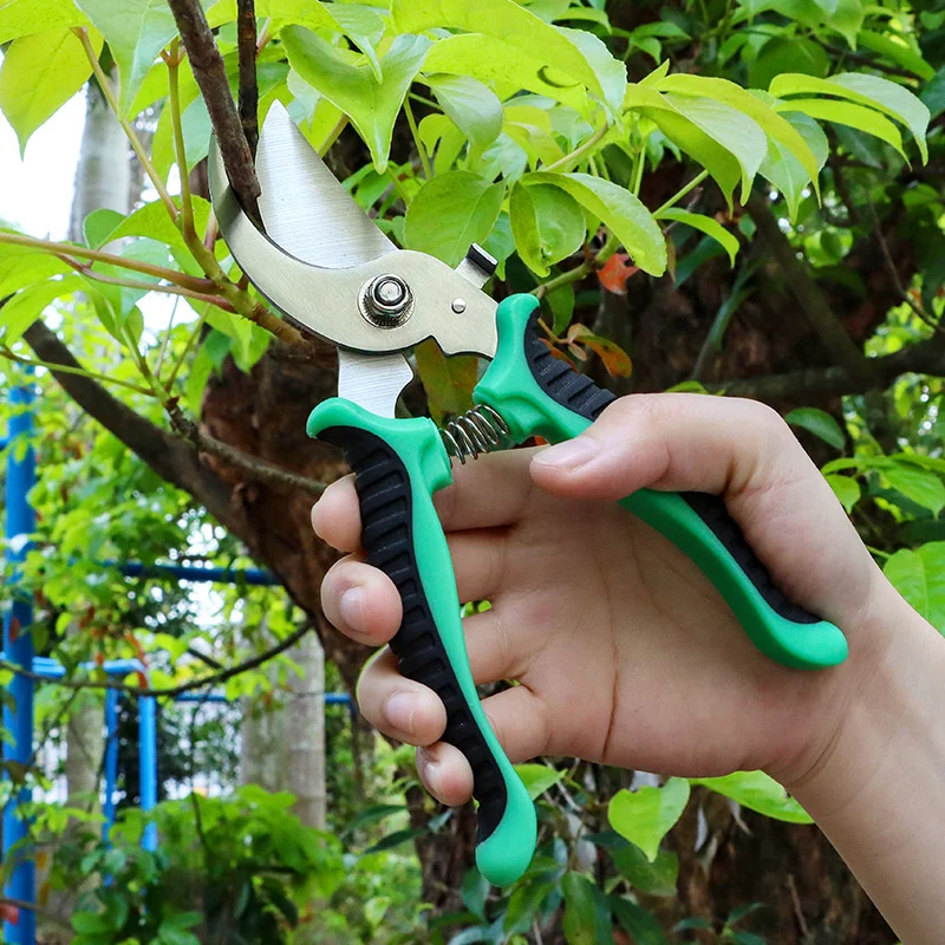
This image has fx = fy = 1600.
Looking at the picture, what's the actual width of the pruning shears? (Unit: cm) A rough figure will do.
6 cm
What's the end-to-end length of the pruning shears? (Unit: cm) A rough figure will do.
19 cm
Give me a length estimate for the black textured grip at pixel <418, 618>. (Unit: cm) A rough figure will do.
10 cm
